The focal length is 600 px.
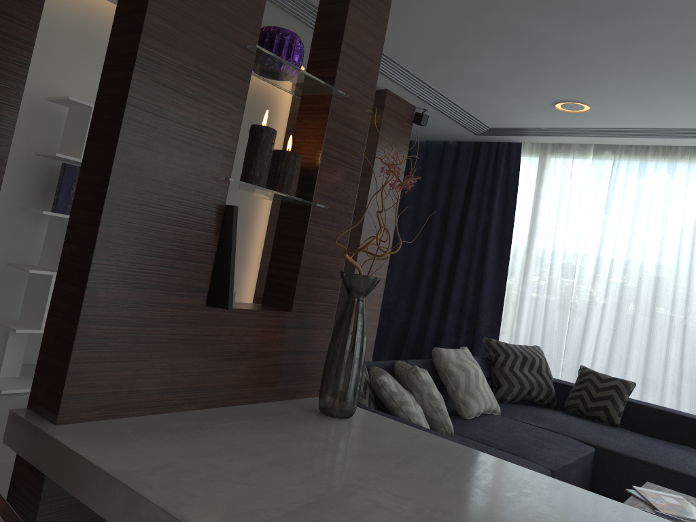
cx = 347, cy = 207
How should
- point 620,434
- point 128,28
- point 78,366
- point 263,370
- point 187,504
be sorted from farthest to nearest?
point 620,434 → point 263,370 → point 128,28 → point 78,366 → point 187,504

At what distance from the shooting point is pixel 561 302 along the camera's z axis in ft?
17.7

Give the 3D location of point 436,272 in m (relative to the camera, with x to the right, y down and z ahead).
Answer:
(0.90, 0.67, 6.17)

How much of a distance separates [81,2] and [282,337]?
3.44 m

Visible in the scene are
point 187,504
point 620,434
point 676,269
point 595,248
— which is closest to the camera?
point 187,504

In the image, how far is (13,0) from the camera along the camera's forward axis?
6.81 feet

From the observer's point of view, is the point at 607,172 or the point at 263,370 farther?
the point at 607,172

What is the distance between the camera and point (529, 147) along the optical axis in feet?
19.2

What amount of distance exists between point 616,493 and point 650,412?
0.93 metres

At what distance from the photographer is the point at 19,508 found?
105 centimetres

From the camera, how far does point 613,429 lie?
4040mm

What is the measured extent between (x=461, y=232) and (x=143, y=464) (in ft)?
17.6

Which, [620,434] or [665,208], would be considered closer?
[620,434]

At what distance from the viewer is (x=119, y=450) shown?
97 centimetres

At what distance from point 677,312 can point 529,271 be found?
1.25 m

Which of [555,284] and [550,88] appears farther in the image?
[555,284]

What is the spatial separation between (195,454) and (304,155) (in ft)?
2.57

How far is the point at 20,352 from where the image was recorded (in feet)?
12.6

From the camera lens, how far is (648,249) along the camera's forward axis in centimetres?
506

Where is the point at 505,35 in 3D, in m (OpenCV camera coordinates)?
(0.90, -0.98, 3.42)

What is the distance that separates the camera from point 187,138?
1.20m

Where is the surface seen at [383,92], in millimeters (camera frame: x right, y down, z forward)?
(289, -927, 4857)

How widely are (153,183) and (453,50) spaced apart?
2994mm
